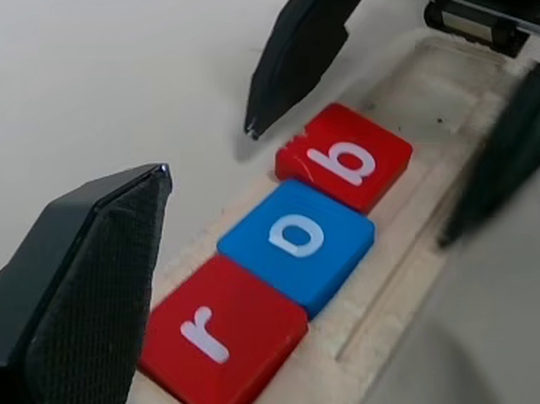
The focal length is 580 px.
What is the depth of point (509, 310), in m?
0.141
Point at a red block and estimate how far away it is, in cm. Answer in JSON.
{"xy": [224, 331], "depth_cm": 13.1}
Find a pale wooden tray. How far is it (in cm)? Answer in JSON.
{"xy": [440, 96], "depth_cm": 20.7}
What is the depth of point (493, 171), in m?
0.152
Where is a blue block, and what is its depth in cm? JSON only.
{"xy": [299, 241], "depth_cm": 14.9}
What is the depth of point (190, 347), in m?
0.128
